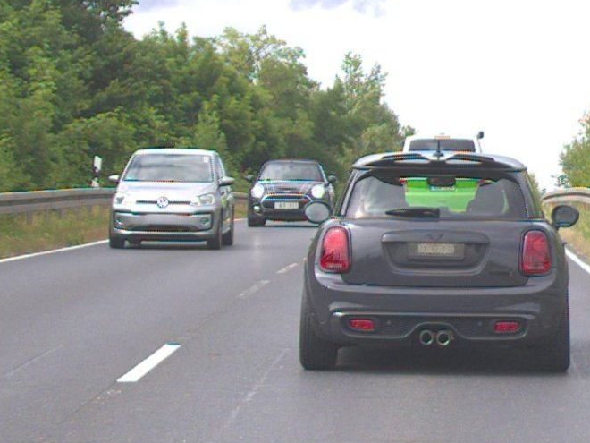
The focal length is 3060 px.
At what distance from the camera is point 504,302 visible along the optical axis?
18716 millimetres

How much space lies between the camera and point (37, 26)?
7828cm

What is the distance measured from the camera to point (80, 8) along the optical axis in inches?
3109

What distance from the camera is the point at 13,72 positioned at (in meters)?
66.1

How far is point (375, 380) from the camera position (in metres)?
19.3

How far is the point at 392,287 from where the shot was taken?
18.8 meters

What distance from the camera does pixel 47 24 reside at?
78.9m

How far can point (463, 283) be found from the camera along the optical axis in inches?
741

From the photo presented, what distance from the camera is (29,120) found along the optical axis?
65197 mm
